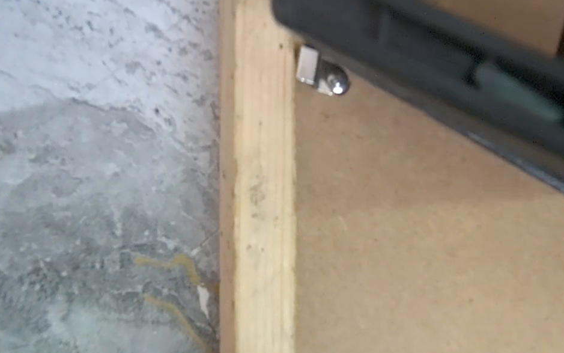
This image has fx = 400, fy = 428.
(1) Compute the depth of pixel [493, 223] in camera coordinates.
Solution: About 12.0 cm.
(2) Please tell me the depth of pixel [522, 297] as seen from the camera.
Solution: About 11.9 cm.
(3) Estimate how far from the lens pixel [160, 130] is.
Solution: About 10.3 cm.
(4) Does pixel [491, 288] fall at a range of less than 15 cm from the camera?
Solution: Yes.
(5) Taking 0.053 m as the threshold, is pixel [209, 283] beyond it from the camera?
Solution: Yes.
